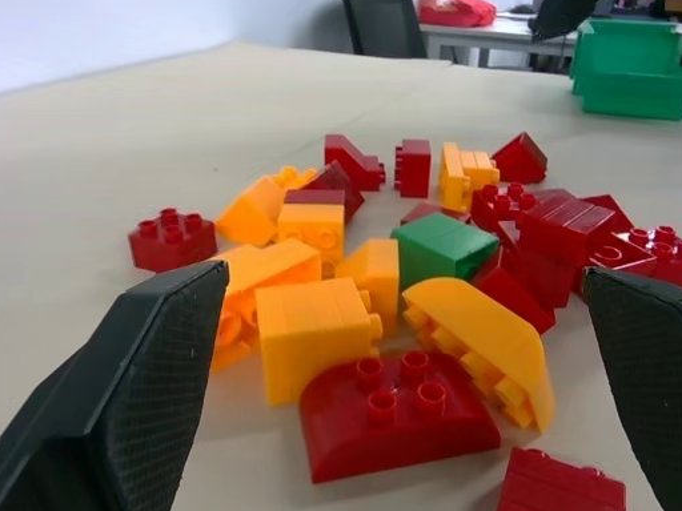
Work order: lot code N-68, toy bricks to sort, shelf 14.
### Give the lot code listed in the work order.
The lot code is N-68.

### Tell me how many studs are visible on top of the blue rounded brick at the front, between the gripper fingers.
That brick is red, not blue; four studs are visible

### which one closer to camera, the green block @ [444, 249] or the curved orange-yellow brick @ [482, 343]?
curved orange-yellow brick

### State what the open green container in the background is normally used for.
Holding or storing small items

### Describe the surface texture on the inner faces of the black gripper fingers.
A fine mesh-like texture

